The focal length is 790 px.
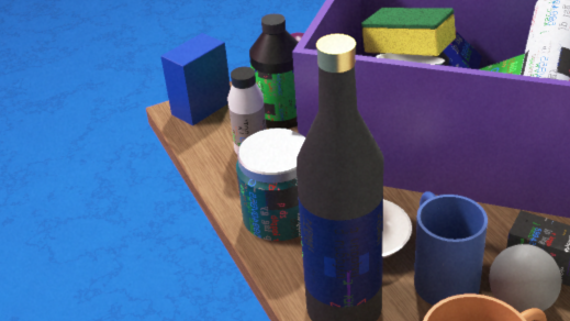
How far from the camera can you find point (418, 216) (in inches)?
29.81

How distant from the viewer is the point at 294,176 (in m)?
0.821

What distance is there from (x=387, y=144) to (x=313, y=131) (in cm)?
25.8

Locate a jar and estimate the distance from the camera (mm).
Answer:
[270, 184], 822 mm

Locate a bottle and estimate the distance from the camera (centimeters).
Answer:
(245, 106), 94.7 centimeters

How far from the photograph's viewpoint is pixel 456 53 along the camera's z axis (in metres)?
1.008

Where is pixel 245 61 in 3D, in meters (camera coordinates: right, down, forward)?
(-0.126, -0.319, 2.516)

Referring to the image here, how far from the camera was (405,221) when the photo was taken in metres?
0.855

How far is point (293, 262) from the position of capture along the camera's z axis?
0.848 m

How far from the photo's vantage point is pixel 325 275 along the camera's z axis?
0.722 m

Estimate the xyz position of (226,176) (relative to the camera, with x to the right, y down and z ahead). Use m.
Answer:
(-0.071, 0.019, 0.969)

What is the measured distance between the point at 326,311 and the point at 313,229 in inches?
4.05

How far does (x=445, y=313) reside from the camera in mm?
695

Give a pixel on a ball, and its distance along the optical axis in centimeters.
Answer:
[525, 278], 73.1 centimeters

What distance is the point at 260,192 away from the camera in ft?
2.713
